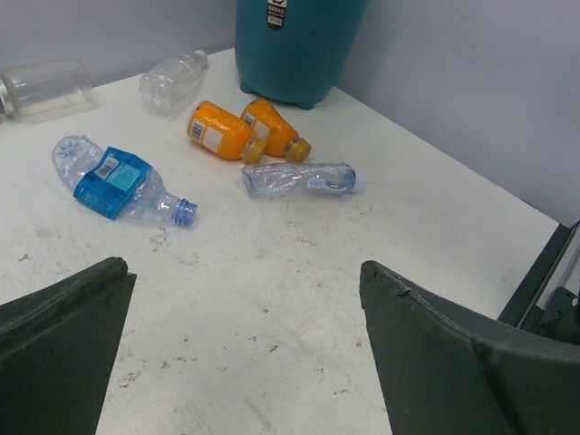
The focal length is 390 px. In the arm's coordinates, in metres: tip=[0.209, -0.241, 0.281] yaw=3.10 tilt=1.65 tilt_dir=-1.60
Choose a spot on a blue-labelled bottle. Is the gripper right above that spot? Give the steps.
Blue-labelled bottle: at (111, 180)
Spot straight below the gripper: below the picture
Error right in the picture ≈ -0.149 m
Error up in the picture ≈ 0.296 m
Picture right, in the arm's axes = (cos(yaw), sin(yaw)) = (cos(3.10), sin(3.10)) = (-0.999, 0.042)
Picture up, in the arm's axes = (-sin(yaw), cos(yaw)) = (-0.042, -0.999)
Move = error right · picture right + error up · picture up = -0.149 · (-0.999, 0.042) + 0.296 · (-0.042, -0.999) = (0.136, -0.302) m
New position = tip + move = (0.209, -0.241) + (0.136, -0.302) = (0.345, -0.543) m
Length of the move = √(0.136² + (-0.302)²) = 0.331 m
Lined up (within 0.02 m)? 0.331 ≥ 0.02, so no
